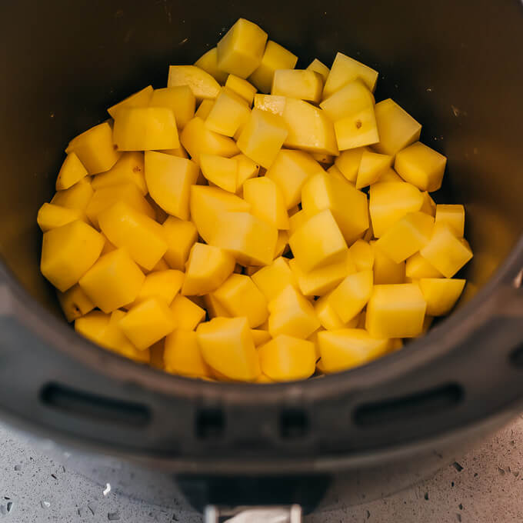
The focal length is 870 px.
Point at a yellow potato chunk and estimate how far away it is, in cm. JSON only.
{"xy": [348, 348], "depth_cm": 35.2}
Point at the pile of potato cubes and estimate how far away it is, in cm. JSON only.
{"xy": [253, 219], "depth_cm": 37.1}
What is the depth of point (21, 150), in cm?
36.6
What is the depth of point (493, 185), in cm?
36.3
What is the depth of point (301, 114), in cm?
40.6
